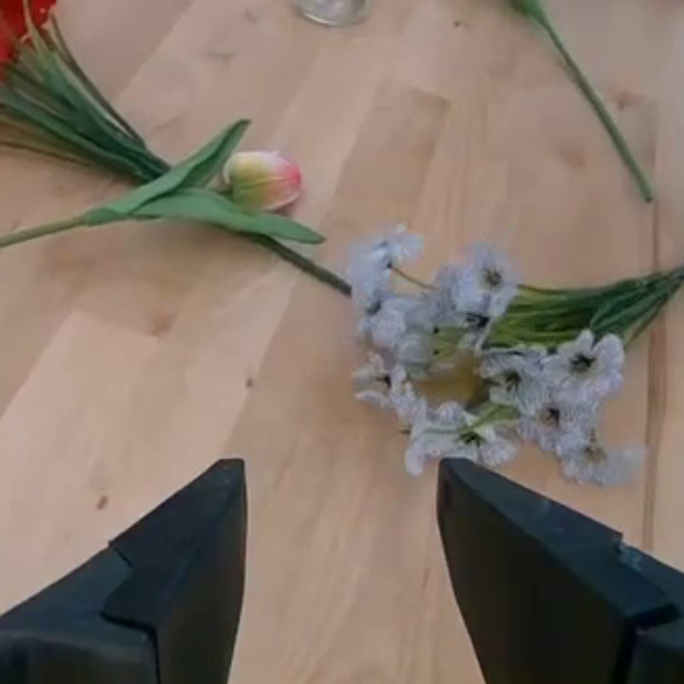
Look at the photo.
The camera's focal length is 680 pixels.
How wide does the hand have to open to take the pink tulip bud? 3.0 centimetres
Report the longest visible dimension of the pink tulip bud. 4.2 centimetres
